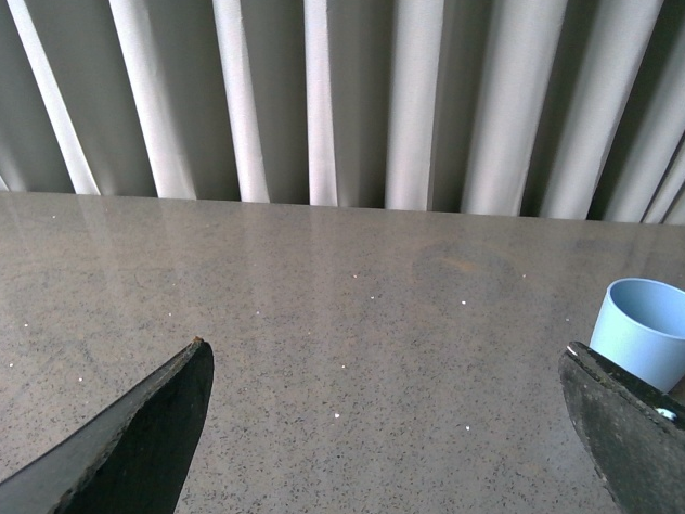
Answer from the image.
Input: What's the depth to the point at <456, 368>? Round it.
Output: 17 inches
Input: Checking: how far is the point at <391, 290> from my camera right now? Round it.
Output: 21 inches
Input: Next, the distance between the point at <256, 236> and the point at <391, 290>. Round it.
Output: 9 inches
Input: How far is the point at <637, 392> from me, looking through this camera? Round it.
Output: 3 inches
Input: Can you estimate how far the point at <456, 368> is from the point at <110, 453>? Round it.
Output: 16 inches
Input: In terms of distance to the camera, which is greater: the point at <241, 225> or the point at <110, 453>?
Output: The point at <241, 225>
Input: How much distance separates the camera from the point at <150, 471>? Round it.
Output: 3 inches
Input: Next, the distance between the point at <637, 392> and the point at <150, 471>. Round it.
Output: 4 inches
